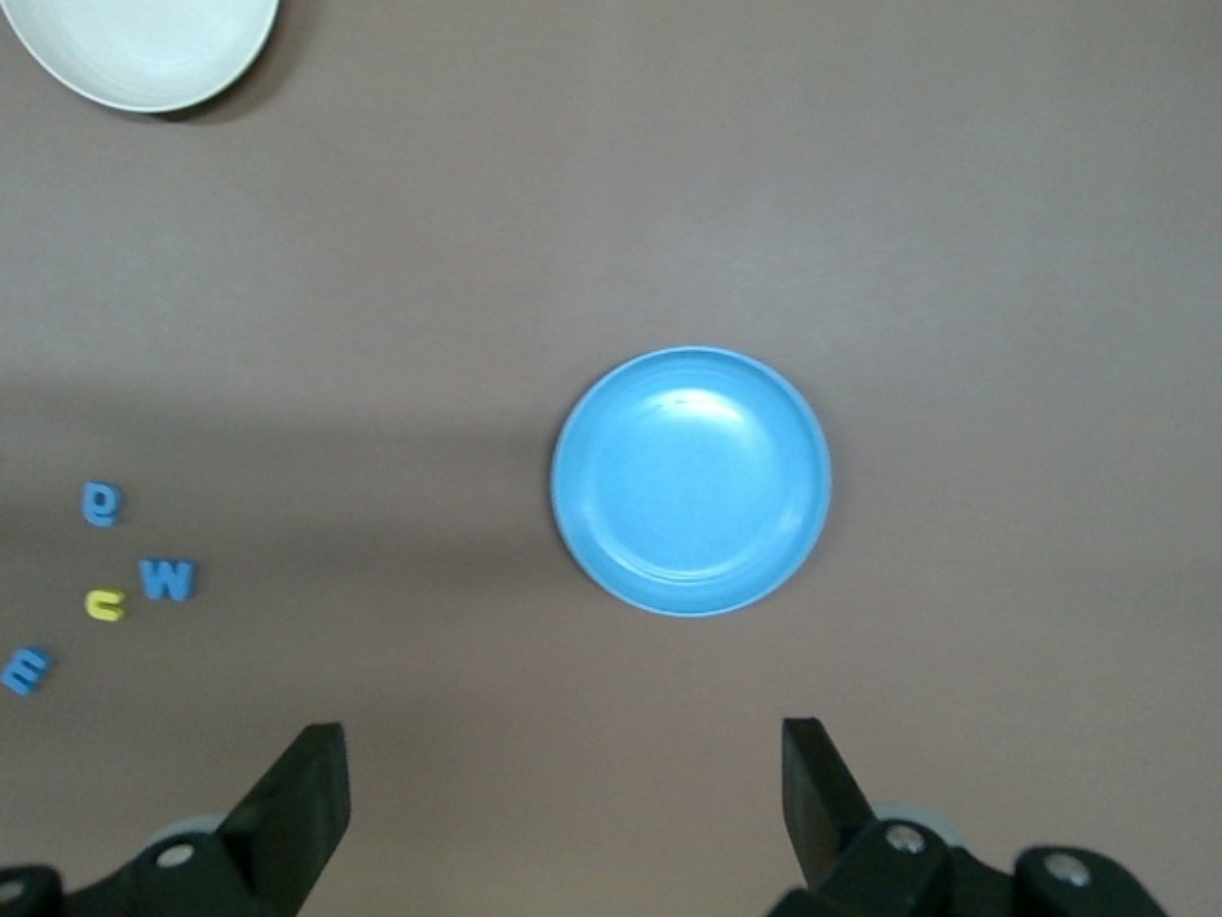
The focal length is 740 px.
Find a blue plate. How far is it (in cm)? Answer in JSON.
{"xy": [694, 463], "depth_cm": 54.7}
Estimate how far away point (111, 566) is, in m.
0.579
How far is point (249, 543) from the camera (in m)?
0.573
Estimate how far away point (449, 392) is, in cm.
55.1
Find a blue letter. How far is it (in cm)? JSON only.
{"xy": [163, 577], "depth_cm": 57.3}
